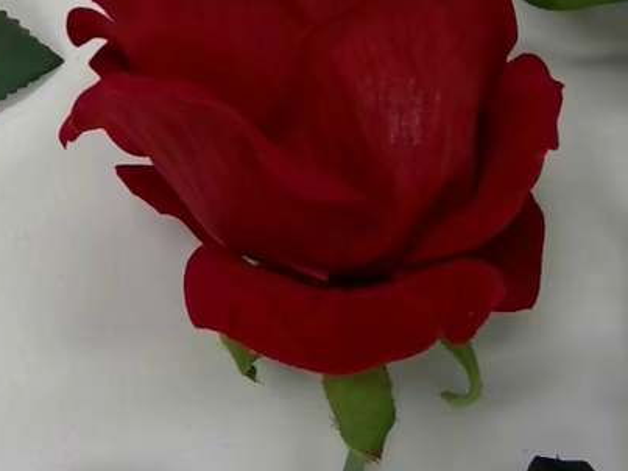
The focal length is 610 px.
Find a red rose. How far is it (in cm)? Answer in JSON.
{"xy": [343, 148], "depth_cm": 8.7}
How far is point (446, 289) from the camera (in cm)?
8.4
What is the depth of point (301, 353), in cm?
8.0
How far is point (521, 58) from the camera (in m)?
0.11
